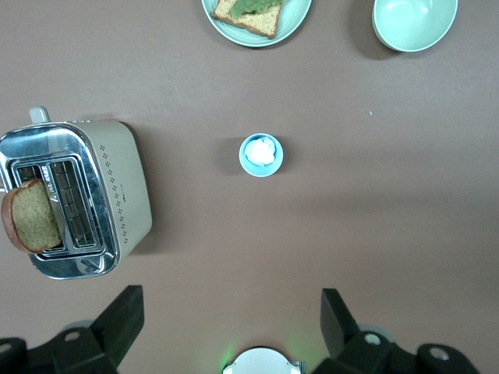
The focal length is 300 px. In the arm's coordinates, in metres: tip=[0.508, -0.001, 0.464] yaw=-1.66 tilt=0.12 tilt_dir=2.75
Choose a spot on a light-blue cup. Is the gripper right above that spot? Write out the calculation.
Light-blue cup: at (255, 171)
Where the gripper would land: (255, 175)
Offset right in the picture ≈ 0.003 m
Offset up in the picture ≈ 0.014 m
Picture right, in the arm's axes = (cos(yaw), sin(yaw)) = (cos(-1.66), sin(-1.66)) = (-0.089, -0.996)
Picture up, in the arm's axes = (-sin(yaw), cos(yaw)) = (0.996, -0.089)
Move = offset right · picture right + offset up · picture up = 0.003 · (-0.089, -0.996) + 0.014 · (0.996, -0.089) = (0.014, -0.004) m
New position = tip + move = (0.508, -0.001) + (0.014, -0.004) = (0.522, -0.005) m
Length of the move = √(0.014² + (-0.004)²) = 0.015 m
Lined up (within 0.02 m)? 0.015 < 0.02, so yes
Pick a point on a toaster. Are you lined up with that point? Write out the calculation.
Toaster: at (87, 164)
Where the gripper would land: (255, 175)
Offset right in the picture ≈ -0.241 m
Offset up in the picture ≈ 0.048 m
Picture right, in the arm's axes = (cos(yaw), sin(yaw)) = (cos(-1.66), sin(-1.66)) = (-0.089, -0.996)
Picture up, in the arm's axes = (-sin(yaw), cos(yaw)) = (0.996, -0.089)
Move = offset right · picture right + offset up · picture up = -0.241 · (-0.089, -0.996) + 0.048 · (0.996, -0.089) = (0.069, 0.236) m
New position = tip + move = (0.508, -0.001) + (0.069, 0.236) = (0.577, 0.235) m
Length of the move = √(0.069² + 0.236²) = 0.246 m
Lined up (within 0.02 m)? 0.246 ≥ 0.02, so no
